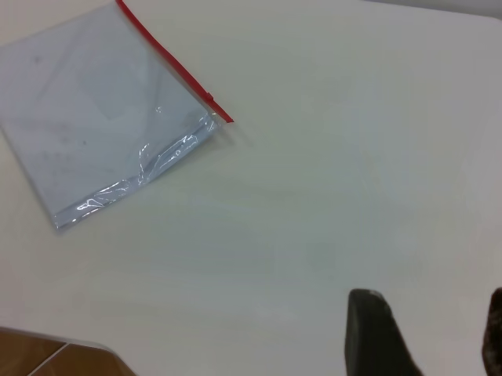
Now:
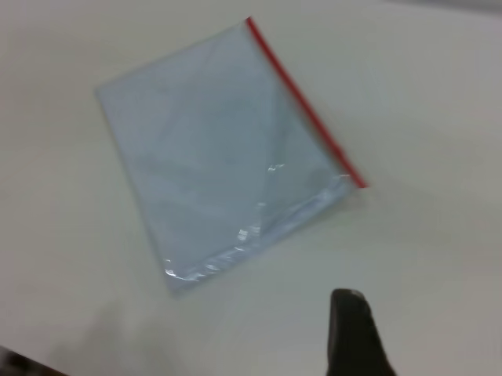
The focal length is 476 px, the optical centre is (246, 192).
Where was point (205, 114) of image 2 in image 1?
[79, 75]
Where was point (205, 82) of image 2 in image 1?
[77, 49]
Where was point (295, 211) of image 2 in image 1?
[173, 148]
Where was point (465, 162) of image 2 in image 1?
[308, 100]
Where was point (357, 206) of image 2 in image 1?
[226, 139]
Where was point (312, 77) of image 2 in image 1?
[178, 42]
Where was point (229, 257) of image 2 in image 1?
[114, 191]
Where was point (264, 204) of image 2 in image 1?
[144, 145]
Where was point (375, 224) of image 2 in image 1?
[242, 152]
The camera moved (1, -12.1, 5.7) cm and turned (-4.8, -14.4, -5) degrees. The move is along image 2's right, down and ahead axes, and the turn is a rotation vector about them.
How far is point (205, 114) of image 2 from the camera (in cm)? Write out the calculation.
Same point in image 1: (79, 75)
Lens distortion: small
Without the rotation = (79, 75) rotated by (4.8, 14.4, 5) degrees = (214, 30)
Shift in y = 30 - 114 = -84 px
Pixels from centre = 30 - 192 = -162 px
Depth = (focal length * move down - pixels from centre * move ahead) / shift = (476 * (-12.1) - (-162) * 5.7) / (-84) = (-5759.6 - (-923.4)) / (-84) = -4836.2 / (-84) = 57.6 cm
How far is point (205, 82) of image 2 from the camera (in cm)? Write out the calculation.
Same point in image 1: (77, 49)
Lens distortion: small
Without the rotation = (77, 49) rotated by (4.8, 14.4, 5) degrees = (214, 4)
Shift in y = 4 - 82 = -78 px
Pixels from centre = 4 - 192 = -188 px
Depth = (focal length * move down - pixels from centre * move ahead) / shift = (476 * (-12.1) - (-188) * 5.7) / (-78) = (-5759.6 - (-1071.6)) / (-78) = -4688 / (-78) = 60.1 cm
